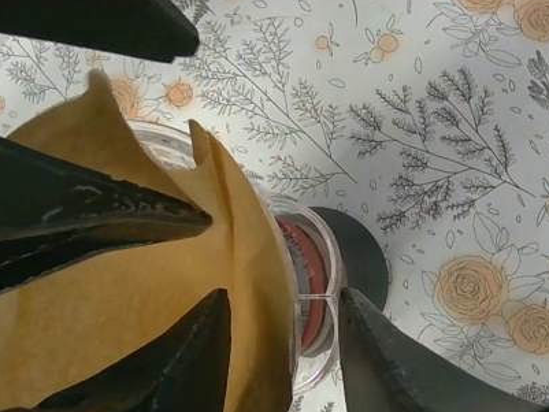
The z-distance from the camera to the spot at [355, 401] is 11.0 cm.
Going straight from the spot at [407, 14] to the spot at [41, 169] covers 28.8 cm.
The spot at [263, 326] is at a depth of 13.9 cm.
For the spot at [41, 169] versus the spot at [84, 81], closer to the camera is the spot at [41, 169].
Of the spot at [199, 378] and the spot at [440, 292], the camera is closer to the spot at [199, 378].
